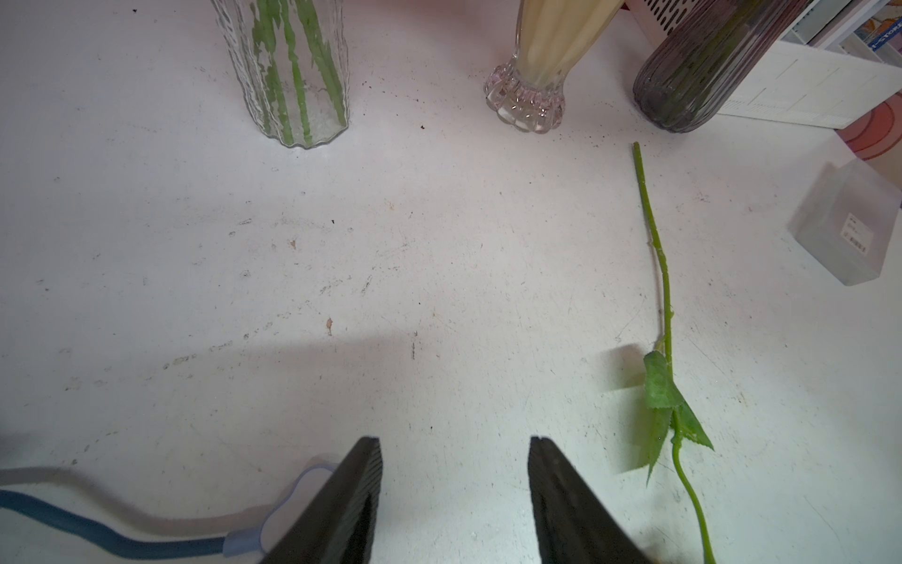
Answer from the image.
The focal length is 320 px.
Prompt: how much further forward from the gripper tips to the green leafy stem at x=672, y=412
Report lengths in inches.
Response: Looks like 3.5 in.

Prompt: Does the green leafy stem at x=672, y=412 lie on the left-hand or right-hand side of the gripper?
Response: Pretty sure it's right.

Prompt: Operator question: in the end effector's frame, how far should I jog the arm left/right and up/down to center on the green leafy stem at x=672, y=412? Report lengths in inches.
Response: Move 5.8 in to the right and 3.3 in down.

